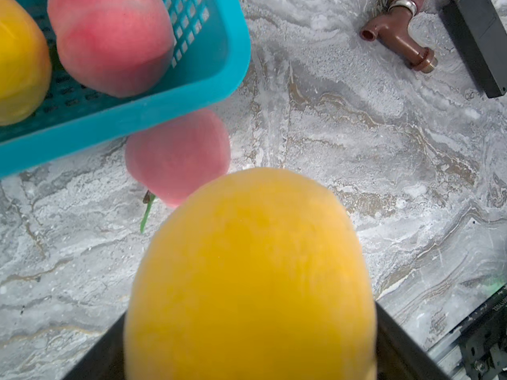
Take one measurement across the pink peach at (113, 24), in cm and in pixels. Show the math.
Real size ~ 6.8 cm
Edge pixels: (57, 39), (167, 11)
Size in the image = sqrt((167 - 57)**2 + (39 - 11)**2) = 114 px
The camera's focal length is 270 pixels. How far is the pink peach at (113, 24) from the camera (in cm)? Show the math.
Distance from the camera = focal length * real size / size in the image = 270 * 6.8 / 114 = 16.1 cm
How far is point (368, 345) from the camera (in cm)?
7.2
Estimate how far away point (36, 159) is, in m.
0.121
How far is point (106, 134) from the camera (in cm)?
13.1
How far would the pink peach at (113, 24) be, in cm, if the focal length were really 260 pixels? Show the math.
Distance from the camera = focal length * real size / size in the image = 260 * 6.8 / 114 = 15.5 cm
